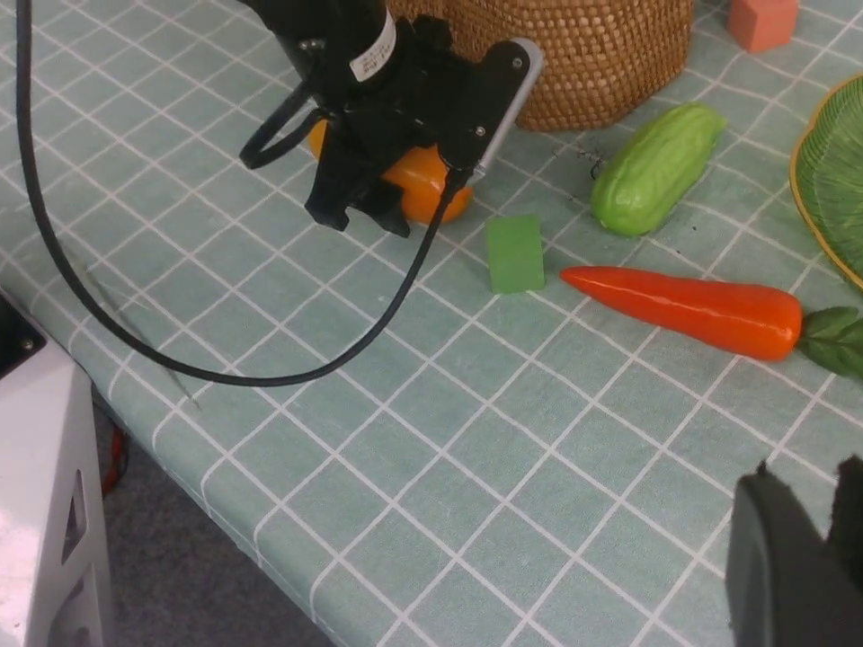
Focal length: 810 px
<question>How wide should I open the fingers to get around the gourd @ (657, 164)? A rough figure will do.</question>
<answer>~51 mm</answer>
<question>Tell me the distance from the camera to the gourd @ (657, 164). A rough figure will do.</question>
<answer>~525 mm</answer>
